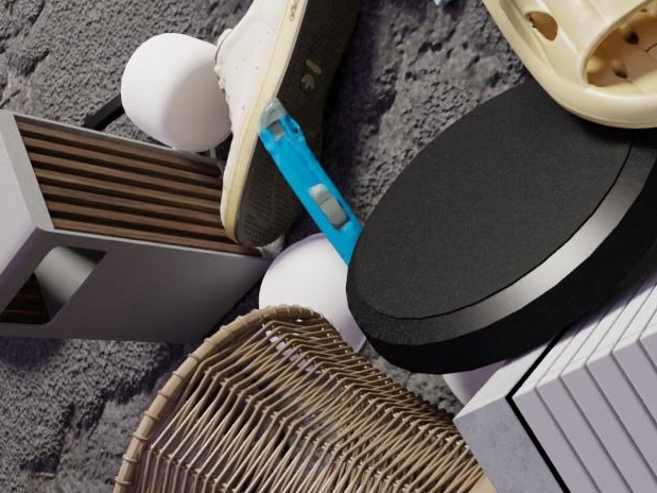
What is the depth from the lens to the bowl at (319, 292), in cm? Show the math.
Opposite edges: (258, 291), (366, 340)
True span across the view ≈ 9.1 cm
Span in the image = sqrt((366 - 258)^2 + (340 - 291)^2) = 119 px
Focal length ≈ 970 px
Distance = focal length * true span / span in the image = 970 * 9.1 / 119 = 74.2 cm
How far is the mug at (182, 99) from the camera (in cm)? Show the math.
Opposite edges: (175, 33), (175, 150)
True span across the view ≈ 10.1 cm
Span in the image = 150 - 33 = 117 px
Distance = focal length * true span / span in the image = 970 * 10.1 / 117 = 83.7 cm
